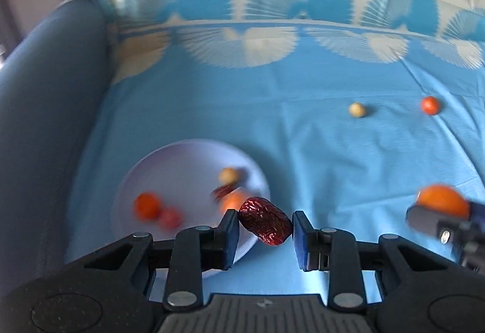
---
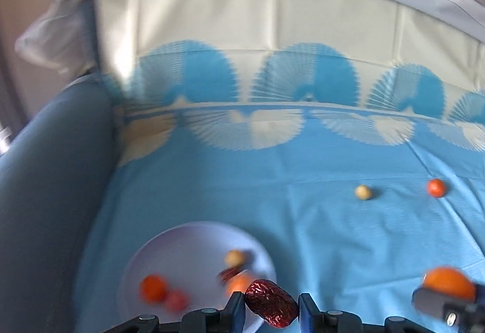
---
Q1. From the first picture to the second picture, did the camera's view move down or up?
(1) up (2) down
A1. 1

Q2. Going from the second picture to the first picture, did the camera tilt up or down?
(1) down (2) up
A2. 1

